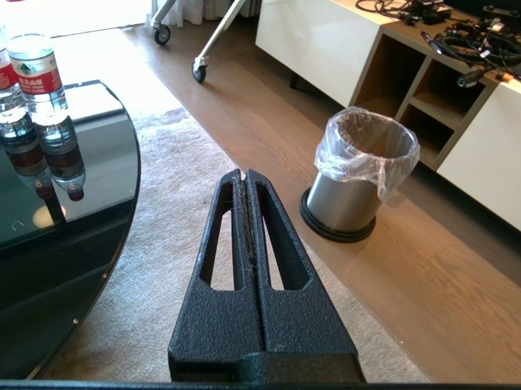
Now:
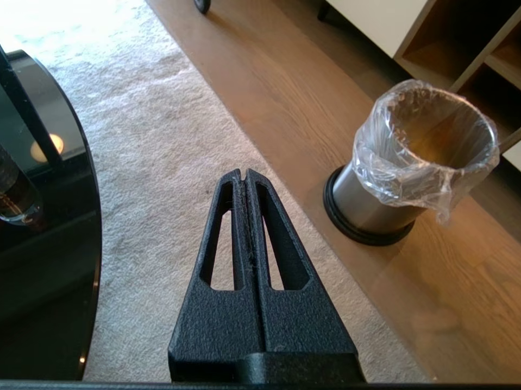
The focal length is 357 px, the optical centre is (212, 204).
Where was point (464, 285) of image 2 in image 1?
[420, 272]
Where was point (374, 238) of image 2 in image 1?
[344, 236]
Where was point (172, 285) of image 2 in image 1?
[176, 269]
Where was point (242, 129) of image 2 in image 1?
[232, 160]
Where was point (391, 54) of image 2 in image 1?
[347, 106]
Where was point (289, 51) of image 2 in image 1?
[268, 108]
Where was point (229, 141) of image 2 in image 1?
[222, 167]
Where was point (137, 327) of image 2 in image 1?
[146, 301]
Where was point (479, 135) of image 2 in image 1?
[406, 142]
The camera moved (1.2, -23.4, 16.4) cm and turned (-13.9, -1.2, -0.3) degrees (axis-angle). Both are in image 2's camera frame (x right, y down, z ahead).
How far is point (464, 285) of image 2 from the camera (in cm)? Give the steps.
Same point in image 1: (420, 272)
Lens distortion: small
Without the rotation = (420, 272) rotated by (13.9, 1.2, 0.3) degrees = (426, 186)
Parallax in y = 186 − 285 = -99 px
Pixels from centre = 186 − 204 = -18 px
Depth = (focal length × move down − pixels from centre × move ahead) ÷ parallax = (357 × (-23.4) − (-18) × 16.4) ÷ (-99) = (-8353.8 − (-295.2)) ÷ (-99) = -8058.6 ÷ (-99) = 81.4 cm
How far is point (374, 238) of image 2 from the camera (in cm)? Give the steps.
Same point in image 1: (344, 236)
Lens distortion: small
Without the rotation = (344, 236) rotated by (13.9, 1.2, 0.3) degrees = (354, 150)
Parallax in y = 150 − 238 = -88 px
Pixels from centre = 150 − 204 = -54 px
Depth = (focal length × move down − pixels from centre × move ahead) ÷ parallax = (357 × (-23.4) − (-54) × 16.4) ÷ (-88) = (-8353.8 − (-885.6)) ÷ (-88) = -7468.2 ÷ (-88) = 84.9 cm
